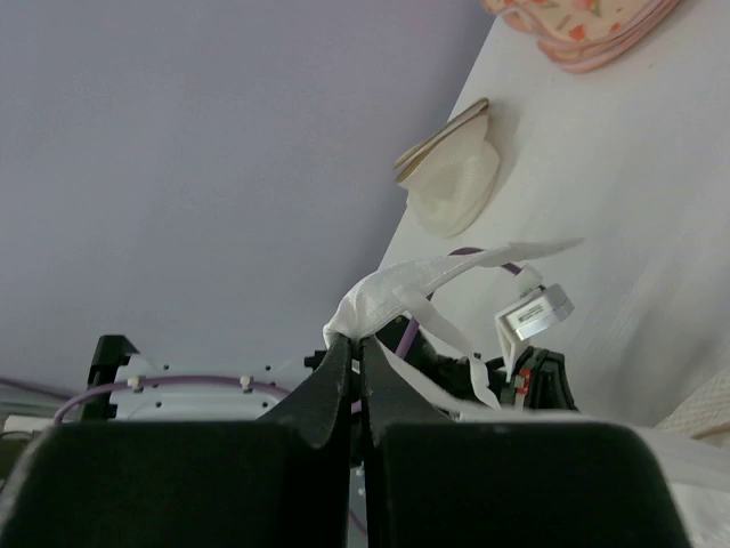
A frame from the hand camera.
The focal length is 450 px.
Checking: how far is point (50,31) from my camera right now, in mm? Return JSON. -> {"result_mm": 566}
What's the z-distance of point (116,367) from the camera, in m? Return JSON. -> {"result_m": 0.406}
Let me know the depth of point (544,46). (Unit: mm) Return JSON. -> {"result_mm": 548}
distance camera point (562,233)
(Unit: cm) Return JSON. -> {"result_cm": 49.2}
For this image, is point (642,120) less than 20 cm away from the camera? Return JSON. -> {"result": false}
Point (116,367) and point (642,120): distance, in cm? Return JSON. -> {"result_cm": 56.2}
